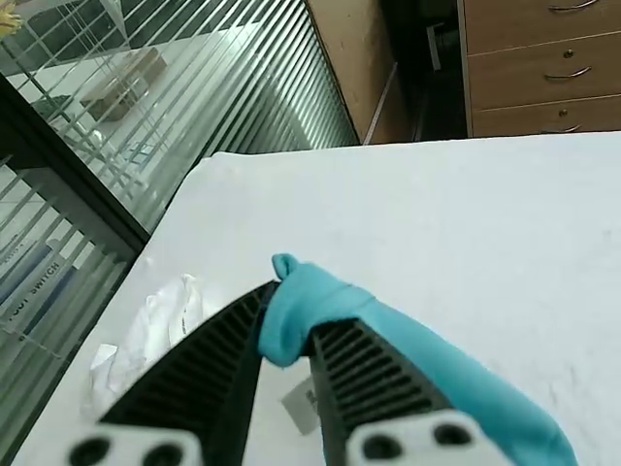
Query: Need to know the nearer one: the point at column 343, row 158 or the point at column 517, row 92.
Result: point at column 343, row 158
Query: what depth is the point at column 16, row 146 at
Give it in cm. Roughly is fine. Number only.
Result: 50
Query: quick check: the point at column 502, row 173 or the point at column 132, row 174 closer to cam?
Result: point at column 502, row 173
Query: How distant is the point at column 16, row 146 from the point at column 359, row 189? Give it in cm. Roughly is fine. Number only.
Result: 41
